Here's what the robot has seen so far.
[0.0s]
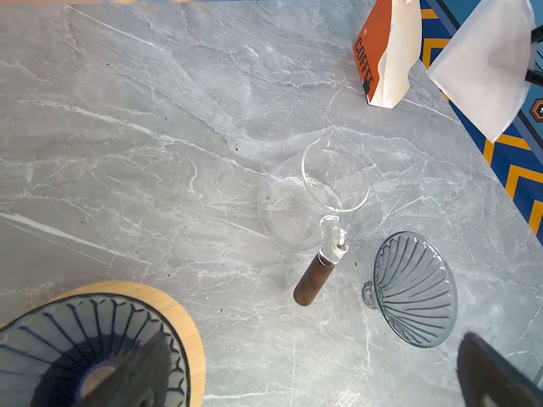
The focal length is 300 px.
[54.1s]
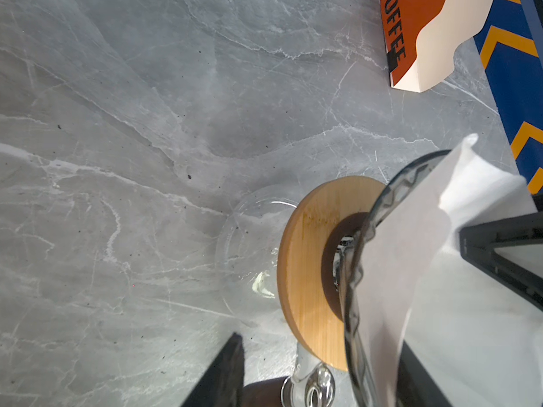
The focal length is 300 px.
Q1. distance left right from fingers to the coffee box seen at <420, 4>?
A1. The lateral offset of the coffee box seen at <420, 4> from the gripper fingertips is 11.5 cm to the right.

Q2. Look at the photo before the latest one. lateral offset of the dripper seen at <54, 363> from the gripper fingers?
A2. The TCP must translate sideways to align with the dripper seen at <54, 363>, by 14.3 cm to the left.

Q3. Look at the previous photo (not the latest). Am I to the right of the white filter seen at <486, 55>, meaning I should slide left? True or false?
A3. false

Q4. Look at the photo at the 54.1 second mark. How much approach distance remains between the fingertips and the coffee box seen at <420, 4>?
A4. Measured along the approach axis, the fingertips are short of the coffee box seen at <420, 4> by 29.6 cm.

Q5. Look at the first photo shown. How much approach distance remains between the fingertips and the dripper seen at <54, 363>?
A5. In the gripper's forward direction, the gap from the tips to the dripper seen at <54, 363> measures 4.5 cm.

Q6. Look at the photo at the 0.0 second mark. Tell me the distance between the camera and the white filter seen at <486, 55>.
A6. The white filter seen at <486, 55> lies at roughly 30.7 cm from the camera.

